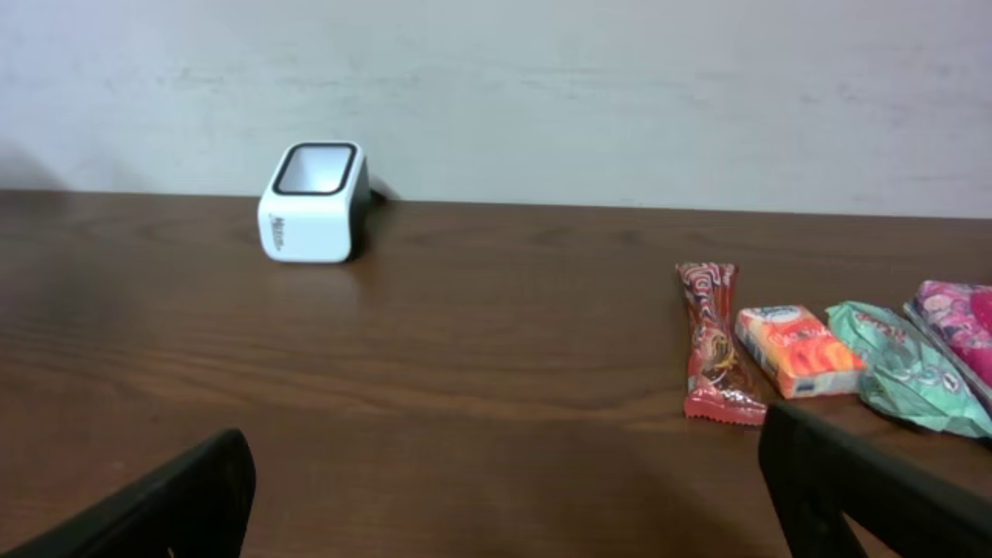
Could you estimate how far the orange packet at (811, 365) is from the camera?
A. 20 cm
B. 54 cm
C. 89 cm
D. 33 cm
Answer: D
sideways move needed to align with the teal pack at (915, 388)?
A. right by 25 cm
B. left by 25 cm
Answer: A
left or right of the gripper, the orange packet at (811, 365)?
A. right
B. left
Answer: A
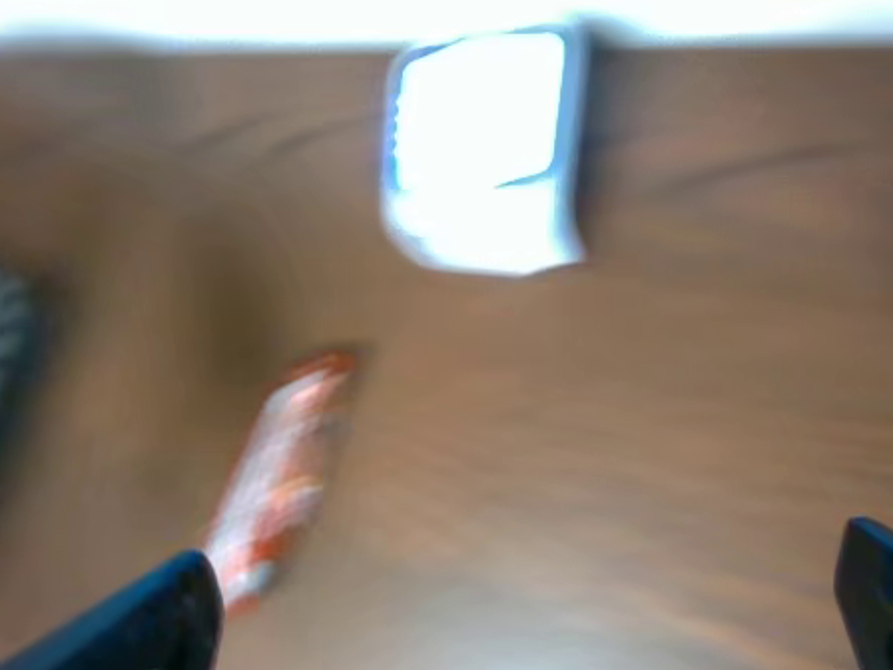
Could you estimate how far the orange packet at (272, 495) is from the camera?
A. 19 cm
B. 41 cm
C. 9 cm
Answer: B
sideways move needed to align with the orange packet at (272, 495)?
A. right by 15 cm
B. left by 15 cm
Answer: B
